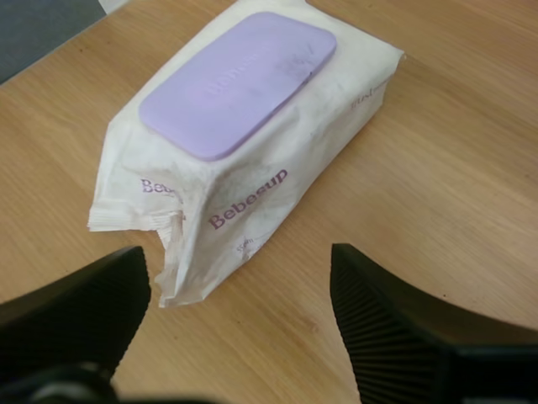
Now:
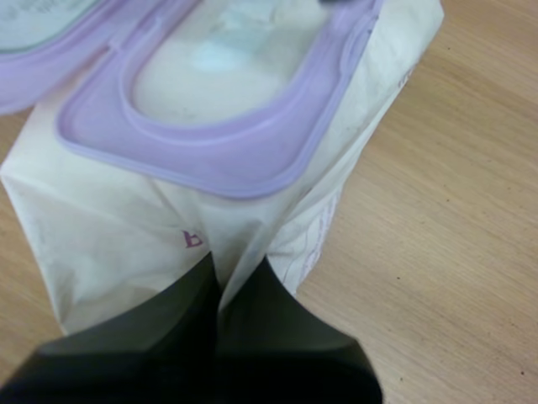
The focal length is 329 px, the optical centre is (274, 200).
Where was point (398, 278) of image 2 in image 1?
[351, 228]
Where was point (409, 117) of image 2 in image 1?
[395, 123]
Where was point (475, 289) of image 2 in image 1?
[407, 246]
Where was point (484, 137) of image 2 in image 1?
[457, 142]
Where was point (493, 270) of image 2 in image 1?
[428, 236]
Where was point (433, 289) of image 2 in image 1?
[374, 239]
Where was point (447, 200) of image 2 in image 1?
[406, 184]
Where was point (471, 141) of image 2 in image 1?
[443, 144]
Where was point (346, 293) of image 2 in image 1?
[311, 231]
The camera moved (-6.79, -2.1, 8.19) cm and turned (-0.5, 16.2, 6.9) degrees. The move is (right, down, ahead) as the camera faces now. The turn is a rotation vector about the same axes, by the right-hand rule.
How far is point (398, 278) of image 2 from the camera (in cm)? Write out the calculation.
In image 1: (351, 228)
Lens distortion: small
Corrected for the turn = (351, 228) rotated by (0.5, -16.2, -6.9) degrees = (259, 221)
Parallax in x = 259 - 398 = -139 px
Pixels from centre = 259 - 274 = -15 px
Depth = (focal length * move right - pixels from centre * move ahead) / parallax = (329 * (-6.79) - (-15) * 8.19) / (-139) = (-2233.91 - (-122.85)) / (-139) = -2111.06 / (-139) = 15.2 cm
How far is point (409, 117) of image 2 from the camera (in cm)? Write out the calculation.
In image 1: (395, 123)
Lens distortion: small
Corrected for the turn = (395, 123) rotated by (0.5, -16.2, -6.9) degrees = (288, 117)
Parallax in x = 288 - 409 = -121 px
Pixels from centre = 288 - 274 = 14 px
Depth = (focal length * move right - pixels from centre * move ahead) / parallax = (329 * (-6.79) - 14 * 8.19) / (-121) = (-2233.91 - 114.66) / (-121) = -2348.57 / (-121) = 19.4 cm
